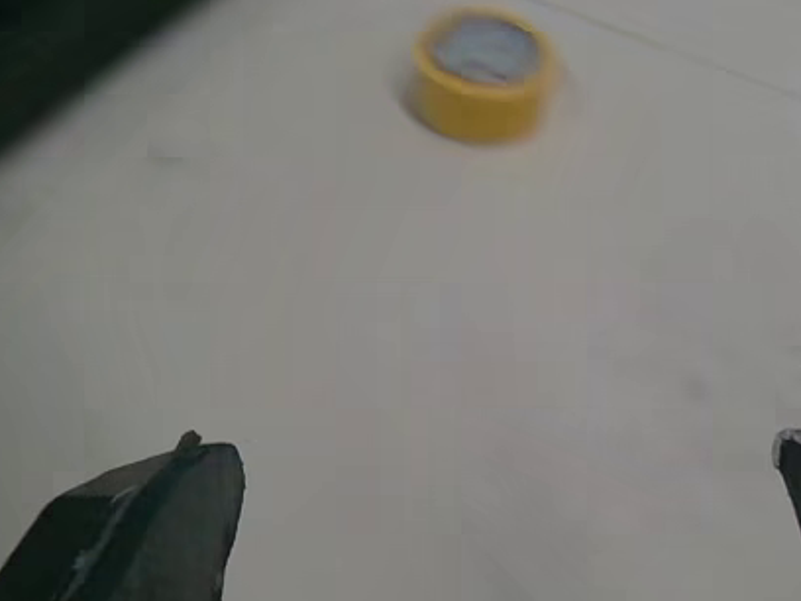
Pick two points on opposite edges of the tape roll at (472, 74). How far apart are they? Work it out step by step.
Real size ≈ 4.2 cm
Endpoints: (417, 70), (552, 81)
Size in pixels = sqrt((552 - 417)^2 + (81 - 70)^2) = 135 px
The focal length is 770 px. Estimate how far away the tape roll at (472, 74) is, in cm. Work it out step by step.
Distance = focal length * real size / size in pixels = 770 * 4.2 / 135 = 24.0 cm
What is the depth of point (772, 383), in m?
0.19
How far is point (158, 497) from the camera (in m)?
0.07
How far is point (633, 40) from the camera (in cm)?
26.7
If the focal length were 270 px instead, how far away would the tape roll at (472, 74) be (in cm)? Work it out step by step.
Distance = focal length * real size / size in pixels = 270 * 4.2 / 135 = 8.4 cm
